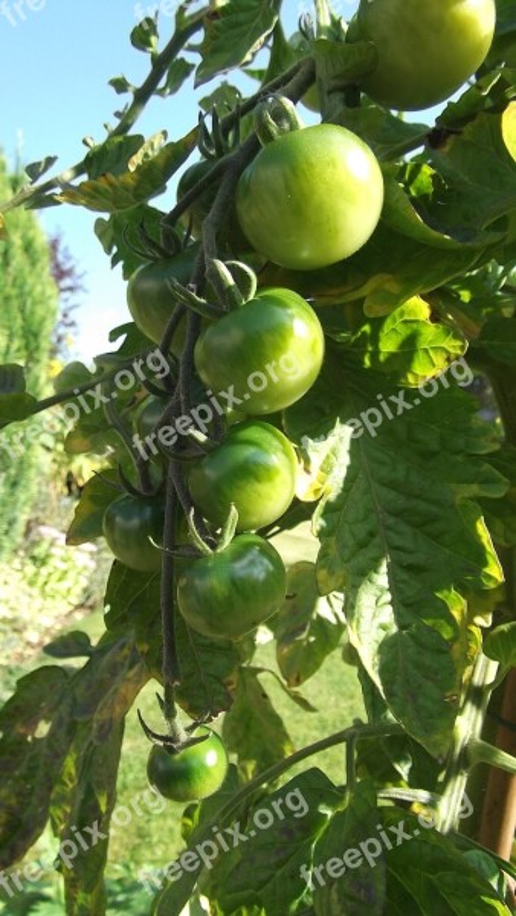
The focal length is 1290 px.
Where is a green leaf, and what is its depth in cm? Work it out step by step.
Pixel: (402, 535)
Opposite edges: (371, 373), (432, 751)
Span in the image = sqrt((432 - 371)**2 + (751 - 373)**2) = 383 px
Physical span ~ 12.3 cm
Distance = focal length * physical span / span in the image = 1290 * 12.3 / 383 = 41.4 cm
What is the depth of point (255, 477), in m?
0.39
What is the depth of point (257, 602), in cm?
38.9
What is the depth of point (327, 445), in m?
0.42
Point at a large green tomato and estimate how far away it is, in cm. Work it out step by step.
Pixel: (310, 197)
Opposite edges: (252, 245), (368, 148)
Span in the image = sqrt((368 - 252)**2 + (245 - 148)**2) = 151 px
Physical span ~ 4.3 cm
Distance = focal length * physical span / span in the image = 1290 * 4.3 / 151 = 36.7 cm
